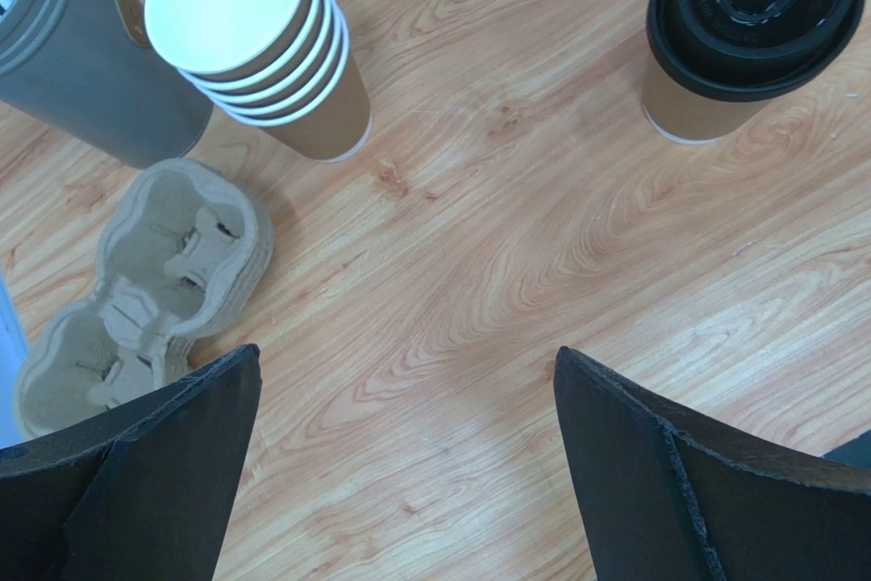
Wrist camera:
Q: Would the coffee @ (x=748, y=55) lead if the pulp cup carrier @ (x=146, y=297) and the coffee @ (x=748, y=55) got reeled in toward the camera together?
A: yes
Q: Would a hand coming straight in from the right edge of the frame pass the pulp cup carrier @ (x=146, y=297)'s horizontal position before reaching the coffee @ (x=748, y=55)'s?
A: no
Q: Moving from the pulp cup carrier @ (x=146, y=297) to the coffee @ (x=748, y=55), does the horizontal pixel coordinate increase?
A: yes
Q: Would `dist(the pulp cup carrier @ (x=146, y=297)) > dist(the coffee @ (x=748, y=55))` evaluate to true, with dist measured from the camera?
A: yes
